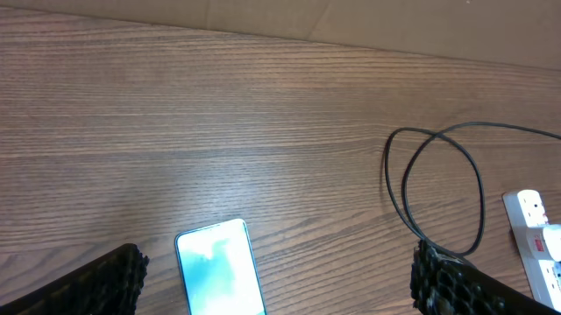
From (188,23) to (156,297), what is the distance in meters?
0.321

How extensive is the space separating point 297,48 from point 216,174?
0.221 metres

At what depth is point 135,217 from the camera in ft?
0.961

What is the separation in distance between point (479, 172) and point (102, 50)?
0.577 meters

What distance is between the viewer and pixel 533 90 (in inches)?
23.19

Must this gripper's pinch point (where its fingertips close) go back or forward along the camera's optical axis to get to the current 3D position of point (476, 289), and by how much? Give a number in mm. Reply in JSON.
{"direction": "back", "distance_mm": 28}

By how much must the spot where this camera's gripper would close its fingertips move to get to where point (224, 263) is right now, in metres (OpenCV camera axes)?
(-0.059, 0.079, 0.206)

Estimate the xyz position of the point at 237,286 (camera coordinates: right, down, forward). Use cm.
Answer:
(-4.7, 13.6, 30.0)

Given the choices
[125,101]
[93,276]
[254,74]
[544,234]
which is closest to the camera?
[93,276]

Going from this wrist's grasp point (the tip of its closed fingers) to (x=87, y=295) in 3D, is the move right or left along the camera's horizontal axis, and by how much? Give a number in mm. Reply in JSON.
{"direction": "left", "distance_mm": 46}

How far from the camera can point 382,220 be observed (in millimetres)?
389

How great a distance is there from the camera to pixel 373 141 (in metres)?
0.418

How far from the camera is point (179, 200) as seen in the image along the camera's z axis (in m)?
0.311

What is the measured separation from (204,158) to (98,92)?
13.5 centimetres

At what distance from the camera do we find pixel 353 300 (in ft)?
1.139

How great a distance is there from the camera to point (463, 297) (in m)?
0.072

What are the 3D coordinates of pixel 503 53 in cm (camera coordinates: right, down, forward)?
(42.4, -19.9, 53.7)

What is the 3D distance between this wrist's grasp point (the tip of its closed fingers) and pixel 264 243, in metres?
0.244

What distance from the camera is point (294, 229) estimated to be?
345mm

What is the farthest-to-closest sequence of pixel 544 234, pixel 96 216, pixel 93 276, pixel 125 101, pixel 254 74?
pixel 544 234
pixel 254 74
pixel 125 101
pixel 96 216
pixel 93 276

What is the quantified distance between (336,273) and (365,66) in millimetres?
309

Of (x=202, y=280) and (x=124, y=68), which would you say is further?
(x=124, y=68)

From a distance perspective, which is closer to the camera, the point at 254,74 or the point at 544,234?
the point at 254,74

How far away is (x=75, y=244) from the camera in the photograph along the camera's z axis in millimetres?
270

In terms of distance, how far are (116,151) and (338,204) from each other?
10.62 inches

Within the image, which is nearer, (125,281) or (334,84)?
(125,281)

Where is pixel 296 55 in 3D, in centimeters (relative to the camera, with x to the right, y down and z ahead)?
(2.2, -14.8, 41.1)
